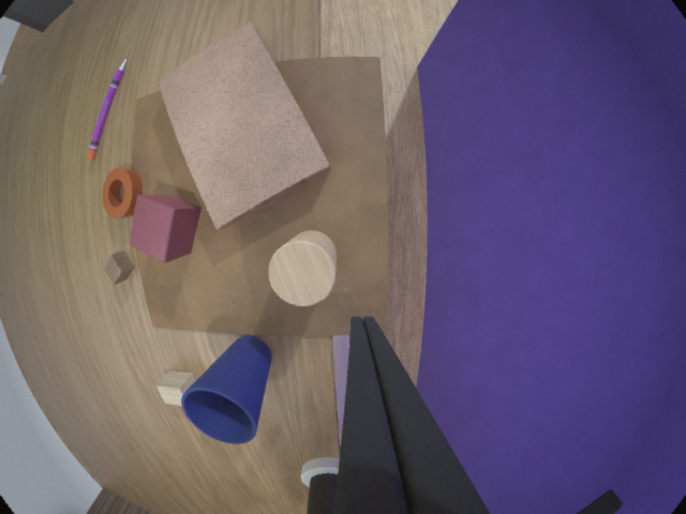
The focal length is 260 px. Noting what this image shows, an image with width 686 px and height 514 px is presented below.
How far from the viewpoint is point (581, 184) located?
0.243m

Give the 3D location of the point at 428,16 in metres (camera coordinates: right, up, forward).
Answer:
(0.387, 1.092, 0.771)

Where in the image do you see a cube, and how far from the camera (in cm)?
(164, 226), 18.8 cm

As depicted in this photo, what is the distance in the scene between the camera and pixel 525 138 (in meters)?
0.350

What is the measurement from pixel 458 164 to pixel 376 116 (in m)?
0.535

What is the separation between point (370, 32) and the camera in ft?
2.620

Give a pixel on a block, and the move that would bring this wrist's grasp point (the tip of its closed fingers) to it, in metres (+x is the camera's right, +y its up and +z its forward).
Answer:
(175, 386), offset (-0.217, -0.125, 0.114)

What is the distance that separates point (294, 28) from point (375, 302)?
0.309m

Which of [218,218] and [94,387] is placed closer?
[218,218]

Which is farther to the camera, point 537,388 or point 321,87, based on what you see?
point 537,388

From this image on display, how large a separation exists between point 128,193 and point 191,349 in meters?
0.201

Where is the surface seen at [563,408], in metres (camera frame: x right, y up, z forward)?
(0.346, -0.238, 0.252)

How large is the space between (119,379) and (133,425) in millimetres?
131

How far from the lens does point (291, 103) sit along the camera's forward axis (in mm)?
194

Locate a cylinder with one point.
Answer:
[303,269]

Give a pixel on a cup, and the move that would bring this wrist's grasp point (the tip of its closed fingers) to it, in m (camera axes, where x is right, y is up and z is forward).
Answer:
(235, 383), offset (-0.095, -0.066, 0.044)

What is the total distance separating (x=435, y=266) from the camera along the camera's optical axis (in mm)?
897

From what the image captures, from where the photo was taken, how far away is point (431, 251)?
938 mm

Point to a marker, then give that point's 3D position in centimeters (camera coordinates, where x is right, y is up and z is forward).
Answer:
[105, 111], at (-31.1, 19.0, 19.8)

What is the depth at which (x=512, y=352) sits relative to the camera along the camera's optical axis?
42.2 centimetres

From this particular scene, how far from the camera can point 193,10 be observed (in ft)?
0.599

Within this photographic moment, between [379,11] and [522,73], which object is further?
[379,11]

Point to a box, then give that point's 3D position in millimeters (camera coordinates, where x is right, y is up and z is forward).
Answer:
[239, 127], at (-91, 114, 197)
